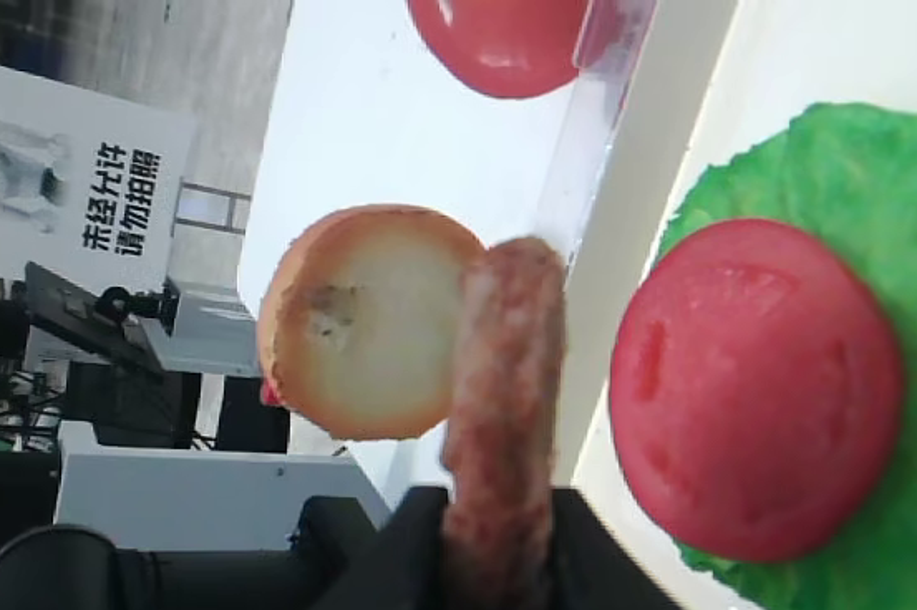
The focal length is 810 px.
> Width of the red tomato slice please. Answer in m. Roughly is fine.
0.08
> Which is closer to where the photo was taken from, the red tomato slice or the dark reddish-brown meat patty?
dark reddish-brown meat patty
